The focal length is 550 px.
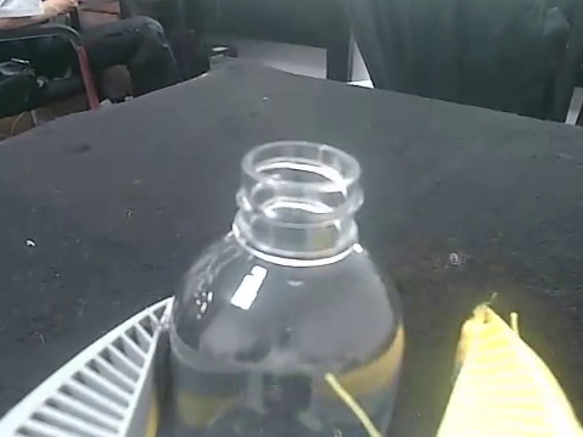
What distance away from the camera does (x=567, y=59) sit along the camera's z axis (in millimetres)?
854

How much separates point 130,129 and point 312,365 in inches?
13.83

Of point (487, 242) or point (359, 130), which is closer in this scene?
point (487, 242)

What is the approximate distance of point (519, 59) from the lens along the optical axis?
2.681ft

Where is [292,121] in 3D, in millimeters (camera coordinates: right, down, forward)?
(1, -75, 423)

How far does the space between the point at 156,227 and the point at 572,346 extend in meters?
0.197

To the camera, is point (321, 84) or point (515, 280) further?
point (321, 84)

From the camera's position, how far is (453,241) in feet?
0.922

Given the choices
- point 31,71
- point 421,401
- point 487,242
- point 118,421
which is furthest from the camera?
point 31,71

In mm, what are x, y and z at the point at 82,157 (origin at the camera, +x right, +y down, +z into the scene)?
(-144, -42, 367)

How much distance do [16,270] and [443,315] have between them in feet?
0.641

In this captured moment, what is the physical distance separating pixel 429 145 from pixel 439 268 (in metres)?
0.142

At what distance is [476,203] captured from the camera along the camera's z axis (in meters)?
0.315

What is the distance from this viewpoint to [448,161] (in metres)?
0.360

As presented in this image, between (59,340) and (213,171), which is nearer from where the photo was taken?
(59,340)

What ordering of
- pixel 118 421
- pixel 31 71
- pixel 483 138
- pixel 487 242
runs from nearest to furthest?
pixel 118 421 < pixel 487 242 < pixel 483 138 < pixel 31 71

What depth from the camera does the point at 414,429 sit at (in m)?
0.181

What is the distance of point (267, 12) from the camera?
2.103m

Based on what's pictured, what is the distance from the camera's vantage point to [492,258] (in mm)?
269

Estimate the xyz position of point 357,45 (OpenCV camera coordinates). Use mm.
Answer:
(76, -201, 648)

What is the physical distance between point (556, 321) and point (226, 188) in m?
0.185

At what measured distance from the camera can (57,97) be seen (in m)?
1.729

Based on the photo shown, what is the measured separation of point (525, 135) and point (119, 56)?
5.407ft
